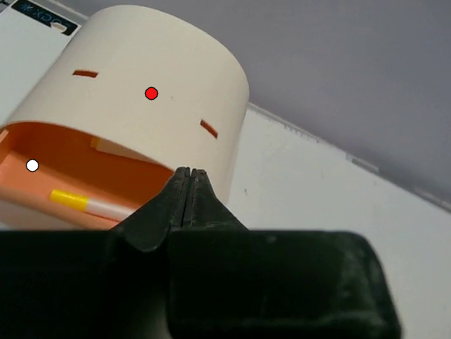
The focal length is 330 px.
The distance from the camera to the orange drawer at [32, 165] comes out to 28.8 cm.
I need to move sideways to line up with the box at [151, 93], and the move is 3.9 cm left.
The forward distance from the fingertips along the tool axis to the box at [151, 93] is 12.2 cm.
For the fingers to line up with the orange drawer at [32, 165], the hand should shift 14.4 cm left.
